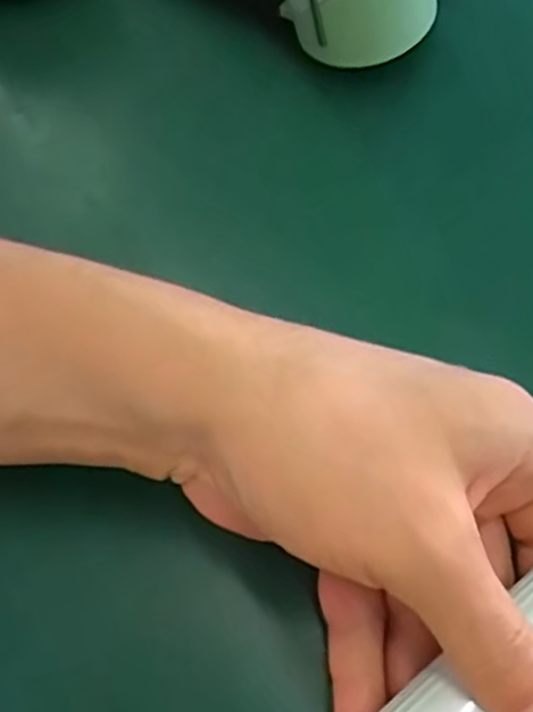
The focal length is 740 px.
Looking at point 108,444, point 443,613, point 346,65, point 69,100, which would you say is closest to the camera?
point 443,613

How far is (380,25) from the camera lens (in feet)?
0.99

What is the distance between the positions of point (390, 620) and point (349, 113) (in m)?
0.22

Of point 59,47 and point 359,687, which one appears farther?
point 59,47

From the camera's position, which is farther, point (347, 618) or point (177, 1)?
point (177, 1)

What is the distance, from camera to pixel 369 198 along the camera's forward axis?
32.4cm

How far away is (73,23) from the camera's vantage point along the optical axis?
1.214 feet

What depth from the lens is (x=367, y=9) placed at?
294mm

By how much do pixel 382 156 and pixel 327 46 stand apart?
5.1cm

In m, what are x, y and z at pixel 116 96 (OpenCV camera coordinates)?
(-0.071, -0.122, 0.354)

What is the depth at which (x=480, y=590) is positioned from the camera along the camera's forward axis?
0.17m

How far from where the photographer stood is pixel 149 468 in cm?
21.2

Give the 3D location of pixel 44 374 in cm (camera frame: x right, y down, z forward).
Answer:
(-5.8, 0.5, 19.5)

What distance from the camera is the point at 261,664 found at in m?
0.24

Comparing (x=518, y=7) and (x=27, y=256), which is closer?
(x=27, y=256)

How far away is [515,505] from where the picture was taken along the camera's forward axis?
207 millimetres

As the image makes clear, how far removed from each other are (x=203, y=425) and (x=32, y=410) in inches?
2.07

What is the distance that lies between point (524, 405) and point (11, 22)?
0.31 meters

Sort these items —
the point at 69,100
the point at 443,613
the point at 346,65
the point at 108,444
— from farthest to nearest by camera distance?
the point at 69,100 > the point at 346,65 > the point at 108,444 > the point at 443,613

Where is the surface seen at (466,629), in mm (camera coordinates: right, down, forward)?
(46, 63, 167)

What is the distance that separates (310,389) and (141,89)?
0.23 metres

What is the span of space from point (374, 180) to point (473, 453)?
17.9 cm

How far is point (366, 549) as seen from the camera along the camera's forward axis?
0.533 feet
